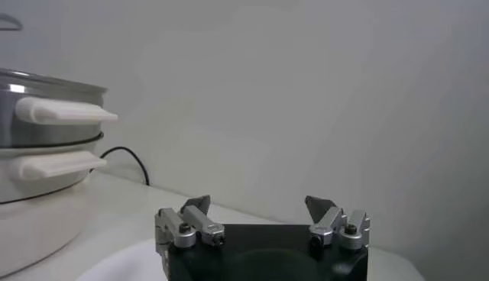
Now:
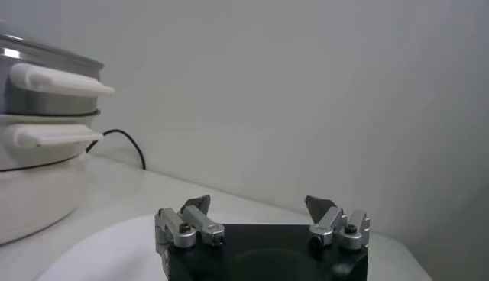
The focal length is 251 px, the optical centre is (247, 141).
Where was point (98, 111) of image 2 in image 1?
[101, 134]
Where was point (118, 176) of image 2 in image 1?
[121, 193]
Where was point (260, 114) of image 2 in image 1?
[262, 130]
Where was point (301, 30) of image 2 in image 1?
[301, 46]
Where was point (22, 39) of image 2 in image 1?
[28, 75]
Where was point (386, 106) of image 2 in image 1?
[388, 121]
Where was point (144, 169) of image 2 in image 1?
[148, 184]
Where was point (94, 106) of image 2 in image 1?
[98, 130]
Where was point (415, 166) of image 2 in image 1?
[419, 180]
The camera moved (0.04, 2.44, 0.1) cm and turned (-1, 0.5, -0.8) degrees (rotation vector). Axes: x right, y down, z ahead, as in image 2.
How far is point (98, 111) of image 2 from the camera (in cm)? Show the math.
Match in image 1: (101, 134)
Lens distortion: small
Without the rotation = (101, 134) rotated by (1, -0.5, 0.8) degrees = (98, 128)
Disparity in y = 128 - 111 = 17 px
Pixels from centre = 128 - 141 = -13 px
Depth = (focal length * move down - pixels from centre * move ahead) / disparity = (251 * 2.44 - (-13) * 0.1) / 17 = (612.44 - (-1.3)) / 17 = 613.74 / 17 = 36.1 cm
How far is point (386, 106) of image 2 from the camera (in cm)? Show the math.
Match in image 1: (388, 121)
Lens distortion: small
Without the rotation = (388, 121) rotated by (1, -0.5, 0.8) degrees = (386, 119)
Disparity in y = 119 - 106 = 13 px
Pixels from centre = 119 - 141 = -22 px
Depth = (focal length * move down - pixels from centre * move ahead) / disparity = (251 * 2.44 - (-22) * 0.1) / 13 = (612.44 - (-2.2)) / 13 = 614.64 / 13 = 47.3 cm
